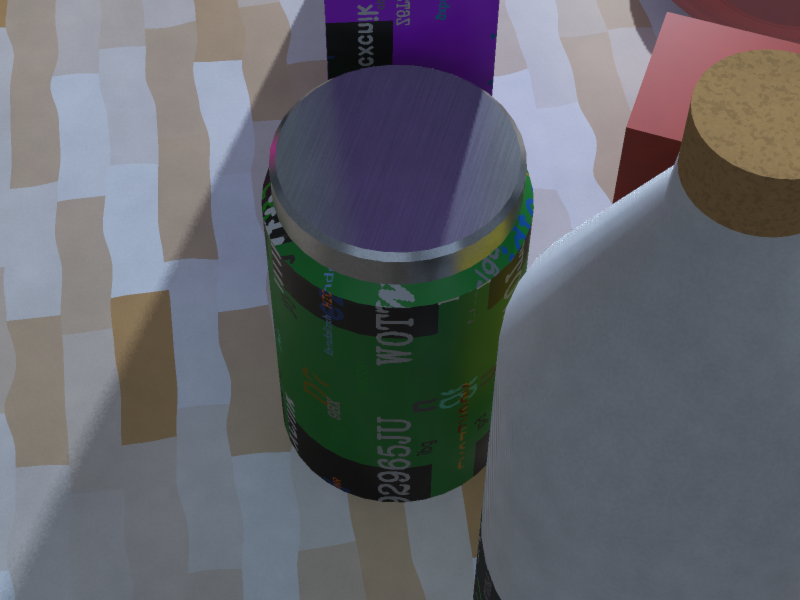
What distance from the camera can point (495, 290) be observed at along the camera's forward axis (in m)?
0.49

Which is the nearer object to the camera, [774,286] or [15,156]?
[774,286]

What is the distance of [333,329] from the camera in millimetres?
497

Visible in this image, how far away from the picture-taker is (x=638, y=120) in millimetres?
612

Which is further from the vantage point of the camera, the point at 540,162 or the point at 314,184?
the point at 540,162

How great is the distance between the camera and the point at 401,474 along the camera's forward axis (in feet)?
1.84

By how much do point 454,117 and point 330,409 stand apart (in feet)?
0.36

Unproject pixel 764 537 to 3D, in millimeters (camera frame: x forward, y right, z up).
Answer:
(316, 71, -47)

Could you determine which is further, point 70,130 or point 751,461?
point 70,130

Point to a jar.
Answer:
(393, 275)

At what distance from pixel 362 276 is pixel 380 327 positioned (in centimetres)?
2.1

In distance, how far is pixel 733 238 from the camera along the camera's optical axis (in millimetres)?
285

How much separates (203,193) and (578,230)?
0.35m

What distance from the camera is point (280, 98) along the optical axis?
698 mm

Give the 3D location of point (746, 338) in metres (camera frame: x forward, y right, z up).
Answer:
(0.296, 0.064, -0.007)

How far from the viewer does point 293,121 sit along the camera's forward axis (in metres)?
0.49

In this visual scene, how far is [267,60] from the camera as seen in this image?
0.71 m

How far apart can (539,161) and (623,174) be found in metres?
0.06
